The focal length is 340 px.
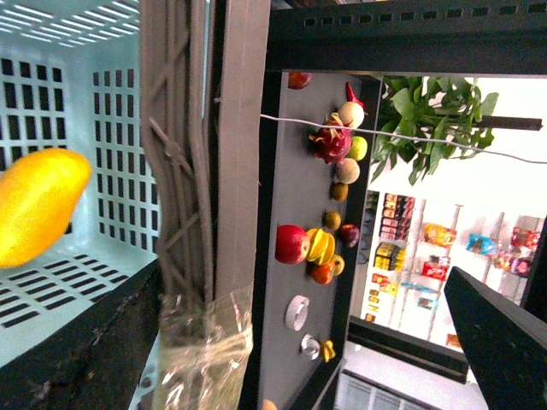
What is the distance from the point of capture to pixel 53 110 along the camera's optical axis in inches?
12.95

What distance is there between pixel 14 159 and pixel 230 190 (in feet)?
1.048

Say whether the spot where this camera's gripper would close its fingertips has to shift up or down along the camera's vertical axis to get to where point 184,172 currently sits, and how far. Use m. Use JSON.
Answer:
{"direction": "up", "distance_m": 0.027}

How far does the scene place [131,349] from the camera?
78mm

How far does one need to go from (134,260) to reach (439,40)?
1.417 feet

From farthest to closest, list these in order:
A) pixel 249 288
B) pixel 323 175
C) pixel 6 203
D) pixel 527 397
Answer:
pixel 323 175
pixel 6 203
pixel 249 288
pixel 527 397

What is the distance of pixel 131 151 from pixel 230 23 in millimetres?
300

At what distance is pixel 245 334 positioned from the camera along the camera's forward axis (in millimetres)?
99

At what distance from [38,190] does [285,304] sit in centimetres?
78.9

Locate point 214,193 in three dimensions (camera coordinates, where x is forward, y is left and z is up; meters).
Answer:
(0.085, 0.015, 0.004)

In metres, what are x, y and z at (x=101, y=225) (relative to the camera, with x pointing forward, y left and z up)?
(0.377, 0.191, -0.017)

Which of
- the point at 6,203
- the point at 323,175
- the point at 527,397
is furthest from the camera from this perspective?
the point at 323,175

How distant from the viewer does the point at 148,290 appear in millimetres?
83

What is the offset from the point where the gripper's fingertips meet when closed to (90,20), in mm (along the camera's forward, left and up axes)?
(157, 151, 164)

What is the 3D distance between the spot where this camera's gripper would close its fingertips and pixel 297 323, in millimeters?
1007

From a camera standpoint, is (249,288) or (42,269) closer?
(249,288)

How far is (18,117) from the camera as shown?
0.998ft

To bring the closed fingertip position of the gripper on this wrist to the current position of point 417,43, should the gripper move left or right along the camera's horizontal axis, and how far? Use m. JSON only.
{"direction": "right", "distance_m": 0.168}

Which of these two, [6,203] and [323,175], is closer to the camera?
[6,203]

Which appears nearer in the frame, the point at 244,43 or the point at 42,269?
the point at 244,43

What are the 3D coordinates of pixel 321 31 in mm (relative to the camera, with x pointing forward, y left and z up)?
(460, -66, 242)

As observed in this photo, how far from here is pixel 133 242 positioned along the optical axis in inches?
14.13

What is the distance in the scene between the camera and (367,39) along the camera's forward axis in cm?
44.1

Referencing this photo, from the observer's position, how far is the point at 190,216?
0.275 ft

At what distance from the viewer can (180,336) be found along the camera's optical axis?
0.091m

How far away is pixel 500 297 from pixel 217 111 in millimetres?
83
